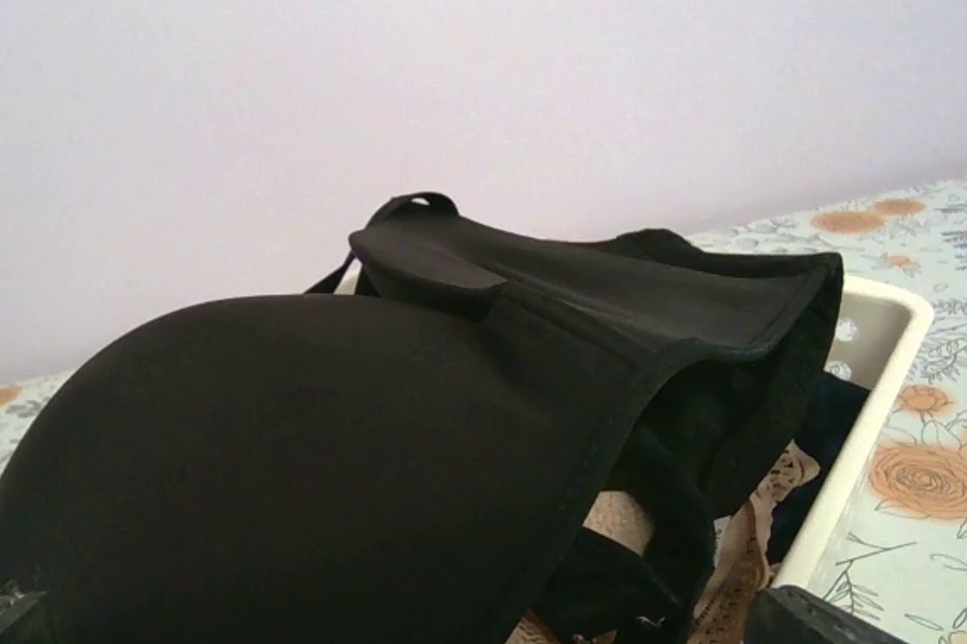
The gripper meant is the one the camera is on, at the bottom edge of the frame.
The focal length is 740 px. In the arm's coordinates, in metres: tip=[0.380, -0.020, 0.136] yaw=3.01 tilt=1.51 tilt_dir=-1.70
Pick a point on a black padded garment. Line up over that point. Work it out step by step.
Black padded garment: pixel (339, 475)
Going straight down, the gripper lands: below the image
Gap right in the image ≈ -0.012 m
Gap up in the image ≈ 0.042 m
Image right, in the arm's axes = (cos(yaw), sin(yaw)) = (cos(3.01), sin(3.01)) = (-0.991, 0.131)
Image up, in the arm's axes = (-sin(yaw), cos(yaw)) = (-0.131, -0.991)
Move = gap right · image right + gap up · image up = -0.012 · (-0.991, 0.131) + 0.042 · (-0.131, -0.991) = (0.006, -0.043) m
Goal = tip + move = (0.380, -0.020) + (0.006, -0.043) = (0.386, -0.063) m
Distance to move = √(0.006² + (-0.043)²) = 0.043 m
Lined up before the move (within 0.02 m)? 0.043 ≥ 0.02, so no
